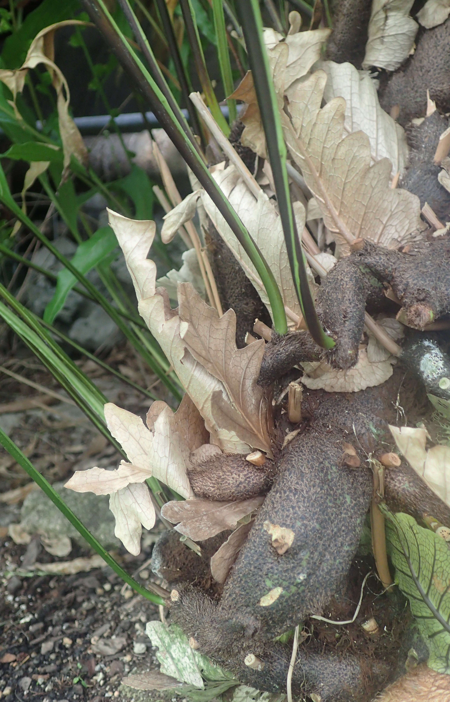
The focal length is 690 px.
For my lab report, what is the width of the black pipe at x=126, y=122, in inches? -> My estimate is 1.0 inches.
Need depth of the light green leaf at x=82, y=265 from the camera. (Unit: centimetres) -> 84.6 centimetres.
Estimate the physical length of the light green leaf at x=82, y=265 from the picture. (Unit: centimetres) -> Somewhere around 13.9 centimetres.
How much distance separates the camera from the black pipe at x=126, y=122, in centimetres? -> 101.2 centimetres, roughly.
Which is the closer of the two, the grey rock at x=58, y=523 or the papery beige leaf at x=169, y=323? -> The papery beige leaf is nearer.
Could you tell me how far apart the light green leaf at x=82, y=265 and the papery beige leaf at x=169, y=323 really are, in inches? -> It's about 12.9 inches.
